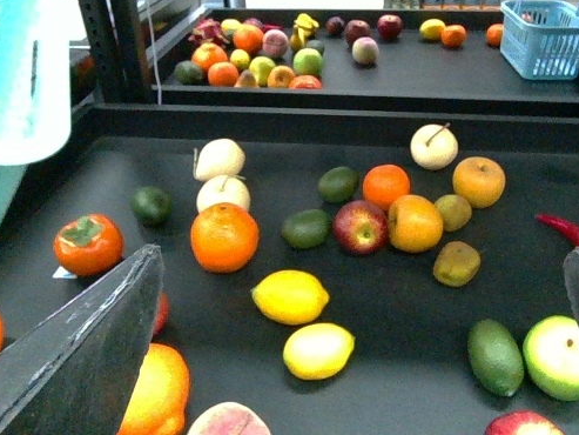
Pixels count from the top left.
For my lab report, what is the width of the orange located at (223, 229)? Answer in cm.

approximately 9.4 centimetres

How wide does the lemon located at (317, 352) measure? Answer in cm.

approximately 7.9 centimetres

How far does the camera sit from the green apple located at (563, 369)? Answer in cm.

approximately 49.2 centimetres

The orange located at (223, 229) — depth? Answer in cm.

approximately 64.7 centimetres

